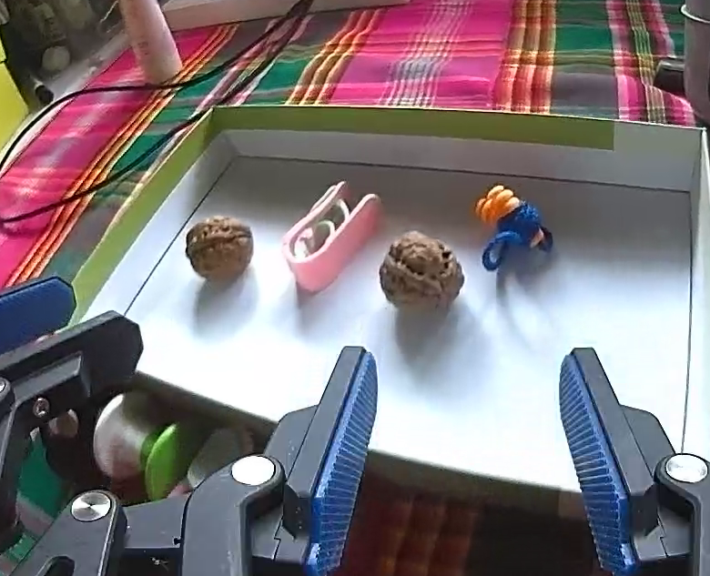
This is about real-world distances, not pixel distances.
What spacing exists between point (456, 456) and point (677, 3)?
0.347m

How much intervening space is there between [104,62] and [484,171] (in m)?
0.450

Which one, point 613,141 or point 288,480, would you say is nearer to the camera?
point 288,480

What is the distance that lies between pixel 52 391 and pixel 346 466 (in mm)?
77

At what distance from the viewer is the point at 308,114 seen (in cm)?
25.8

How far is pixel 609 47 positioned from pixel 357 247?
20.5 cm

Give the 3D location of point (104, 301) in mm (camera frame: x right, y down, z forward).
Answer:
(-115, 9, 238)

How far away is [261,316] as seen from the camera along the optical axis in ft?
0.751

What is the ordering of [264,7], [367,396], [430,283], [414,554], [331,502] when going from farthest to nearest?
[264,7] → [430,283] → [414,554] → [367,396] → [331,502]

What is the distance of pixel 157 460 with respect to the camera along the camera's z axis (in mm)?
167

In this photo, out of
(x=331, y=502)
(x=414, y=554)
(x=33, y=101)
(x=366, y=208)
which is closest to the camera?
(x=331, y=502)

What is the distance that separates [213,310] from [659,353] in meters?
0.178

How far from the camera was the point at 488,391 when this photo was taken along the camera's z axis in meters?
0.182

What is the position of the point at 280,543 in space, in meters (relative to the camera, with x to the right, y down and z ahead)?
(-0.012, 0.037, 0.076)

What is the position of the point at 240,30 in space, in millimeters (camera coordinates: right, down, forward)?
(-105, -214, 437)

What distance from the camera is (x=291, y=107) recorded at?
0.852 ft

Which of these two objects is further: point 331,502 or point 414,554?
point 414,554

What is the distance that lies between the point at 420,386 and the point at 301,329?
2.15 inches

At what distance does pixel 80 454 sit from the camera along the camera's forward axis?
19.0 centimetres

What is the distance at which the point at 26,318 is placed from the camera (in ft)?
0.523

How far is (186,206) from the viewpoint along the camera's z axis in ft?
0.911

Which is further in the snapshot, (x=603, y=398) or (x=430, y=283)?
(x=430, y=283)

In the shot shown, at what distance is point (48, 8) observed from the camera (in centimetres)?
49.0
